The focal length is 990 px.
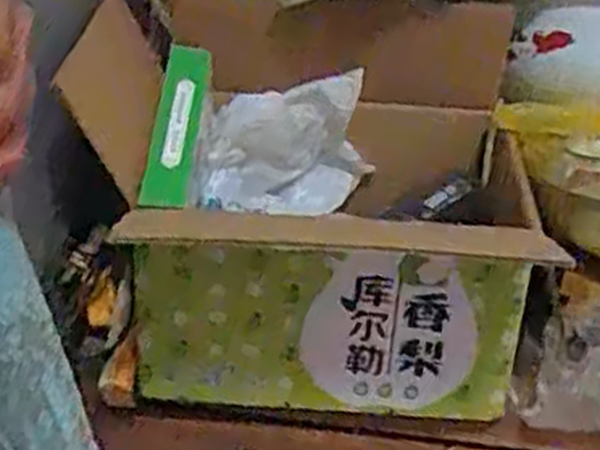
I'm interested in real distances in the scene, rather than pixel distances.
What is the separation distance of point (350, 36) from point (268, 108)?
0.314ft

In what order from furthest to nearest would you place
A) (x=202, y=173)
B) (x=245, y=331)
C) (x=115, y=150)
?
1. (x=202, y=173)
2. (x=245, y=331)
3. (x=115, y=150)

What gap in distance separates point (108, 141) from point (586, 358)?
1.414ft

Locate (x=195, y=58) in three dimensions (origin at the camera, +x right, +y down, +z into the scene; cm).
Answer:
(-8.3, -13.3, 78.6)

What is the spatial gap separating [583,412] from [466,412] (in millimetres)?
101

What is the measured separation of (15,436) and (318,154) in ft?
2.059

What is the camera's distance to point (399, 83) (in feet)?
2.878

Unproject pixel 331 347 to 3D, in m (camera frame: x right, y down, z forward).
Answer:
(0.025, 0.098, 0.800)

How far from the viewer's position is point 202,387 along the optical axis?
32.57 inches

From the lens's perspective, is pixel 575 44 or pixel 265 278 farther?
pixel 575 44

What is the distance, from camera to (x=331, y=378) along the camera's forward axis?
0.816 metres

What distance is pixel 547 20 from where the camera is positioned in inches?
34.56

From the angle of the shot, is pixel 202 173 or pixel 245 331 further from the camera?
pixel 202 173

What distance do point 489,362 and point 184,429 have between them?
0.271 m

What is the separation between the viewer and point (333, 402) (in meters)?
0.830

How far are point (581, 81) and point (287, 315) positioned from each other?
1.181ft

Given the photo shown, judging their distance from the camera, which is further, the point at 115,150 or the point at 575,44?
the point at 575,44

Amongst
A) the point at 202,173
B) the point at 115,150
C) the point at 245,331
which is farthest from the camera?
the point at 202,173

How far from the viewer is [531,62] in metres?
0.922

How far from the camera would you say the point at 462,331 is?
78.3cm

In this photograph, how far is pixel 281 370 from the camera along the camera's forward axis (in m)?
0.812

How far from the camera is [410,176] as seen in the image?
0.928 meters

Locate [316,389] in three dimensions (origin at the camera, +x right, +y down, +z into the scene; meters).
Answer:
(0.014, 0.136, 0.823)
